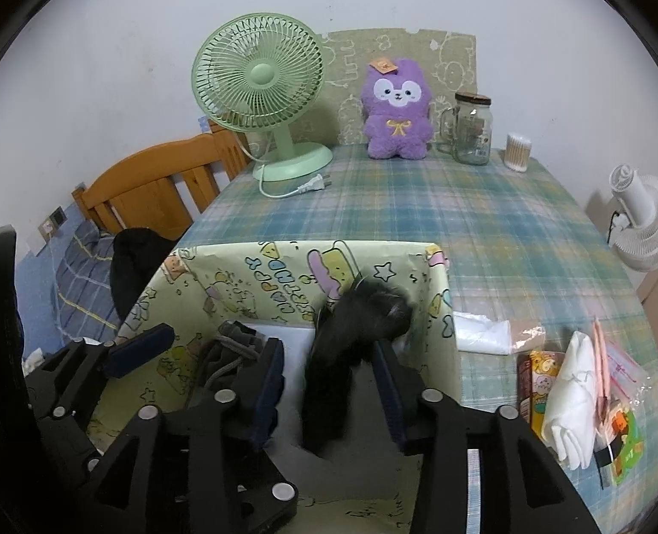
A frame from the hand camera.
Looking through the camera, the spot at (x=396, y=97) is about forty-one centimetres away.
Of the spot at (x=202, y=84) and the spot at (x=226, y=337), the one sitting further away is the spot at (x=202, y=84).
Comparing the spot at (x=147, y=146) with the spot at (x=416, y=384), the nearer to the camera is the spot at (x=416, y=384).
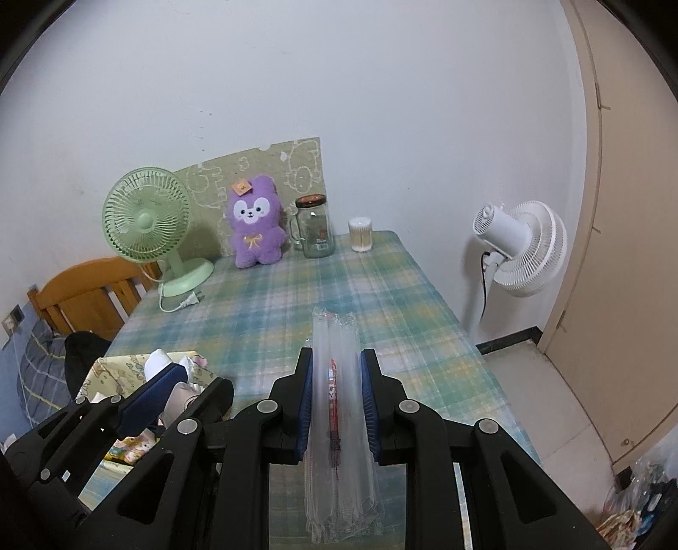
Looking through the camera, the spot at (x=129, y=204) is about thirty-nine centimetres away.
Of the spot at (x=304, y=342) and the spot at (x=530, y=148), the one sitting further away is the spot at (x=530, y=148).
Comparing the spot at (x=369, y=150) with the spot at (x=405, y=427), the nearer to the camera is the spot at (x=405, y=427).
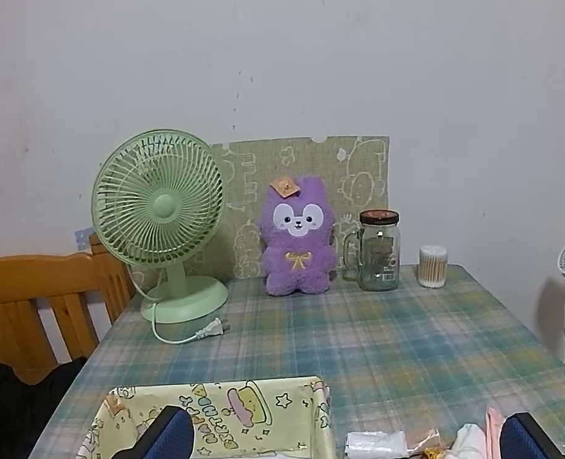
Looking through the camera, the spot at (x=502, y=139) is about seventy-two centimetres away.
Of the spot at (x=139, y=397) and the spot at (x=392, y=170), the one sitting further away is the spot at (x=392, y=170).
